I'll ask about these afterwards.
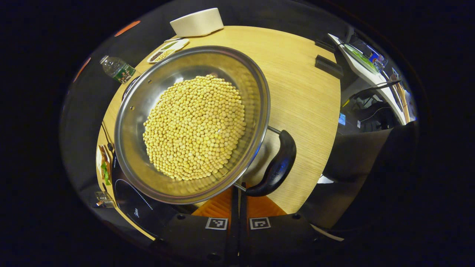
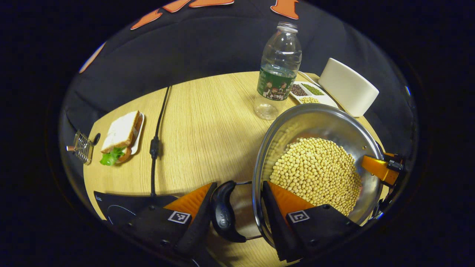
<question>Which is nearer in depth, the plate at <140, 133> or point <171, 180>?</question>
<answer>point <171, 180></answer>
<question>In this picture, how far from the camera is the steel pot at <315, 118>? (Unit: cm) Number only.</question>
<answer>16.5</answer>
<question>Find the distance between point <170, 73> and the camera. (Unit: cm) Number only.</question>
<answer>32.9</answer>
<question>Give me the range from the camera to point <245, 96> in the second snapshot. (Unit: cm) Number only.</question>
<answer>29.4</answer>
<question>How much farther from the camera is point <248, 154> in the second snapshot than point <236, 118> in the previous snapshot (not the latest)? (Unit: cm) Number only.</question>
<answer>5.0</answer>
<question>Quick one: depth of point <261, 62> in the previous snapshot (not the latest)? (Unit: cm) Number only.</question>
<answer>17.4</answer>
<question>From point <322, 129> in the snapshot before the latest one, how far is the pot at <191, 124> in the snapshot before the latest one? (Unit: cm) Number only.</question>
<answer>18.6</answer>
